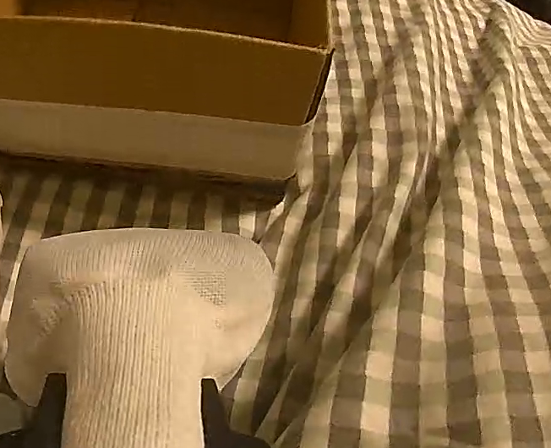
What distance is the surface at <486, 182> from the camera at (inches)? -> 10.0 in
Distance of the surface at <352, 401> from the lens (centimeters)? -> 15.9 cm
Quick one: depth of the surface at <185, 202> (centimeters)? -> 28.0 cm
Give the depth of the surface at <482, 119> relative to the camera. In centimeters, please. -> 29.5 cm
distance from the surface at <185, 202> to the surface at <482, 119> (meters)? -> 0.184 m
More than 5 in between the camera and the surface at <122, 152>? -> yep
